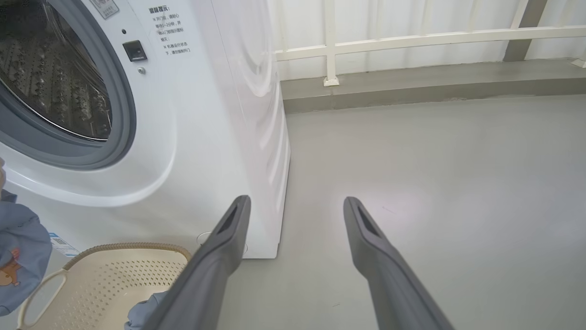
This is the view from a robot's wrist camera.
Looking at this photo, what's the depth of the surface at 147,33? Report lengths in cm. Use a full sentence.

From the lens, the surface at 147,33 is about 24.1 cm away.

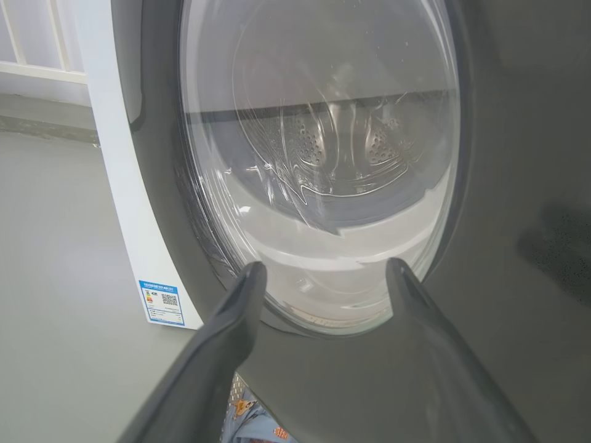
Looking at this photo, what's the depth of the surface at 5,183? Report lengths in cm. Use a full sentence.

From the lens, the surface at 5,183 is about 96.9 cm away.

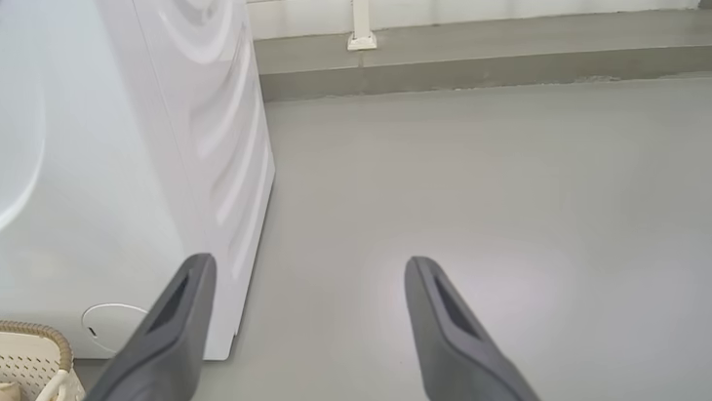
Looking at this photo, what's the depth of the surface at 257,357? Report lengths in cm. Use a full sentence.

From the lens, the surface at 257,357 is about 57.5 cm away.

